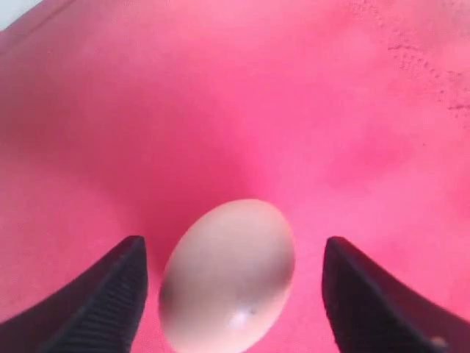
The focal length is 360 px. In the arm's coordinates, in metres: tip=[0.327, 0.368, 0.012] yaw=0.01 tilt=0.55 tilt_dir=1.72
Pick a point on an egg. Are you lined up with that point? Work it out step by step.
Egg: pixel (228, 276)
Where the gripper would land: (238, 263)
Error right in the image ≈ -0.003 m
Error up in the image ≈ -0.003 m
Image right, in the arm's axes = (cos(yaw), sin(yaw)) = (cos(0.01), sin(0.01)) = (1.000, 0.010)
Image up, in the arm's axes = (-sin(yaw), cos(yaw)) = (-0.010, 1.000)
Move = error right × image right + error up × image up = -0.003 × (1.000, 0.010) + (-0.003) × (-0.010, 1.000) = (-0.003, -0.003) m
New position = tip + move = (0.327, 0.368) + (-0.003, -0.003) = (0.324, 0.365) m
Distance to move = √((-0.003)² + (-0.003)²) = 0.004 m
Lined up (within 0.02 m)? 0.004 < 0.02, so yes
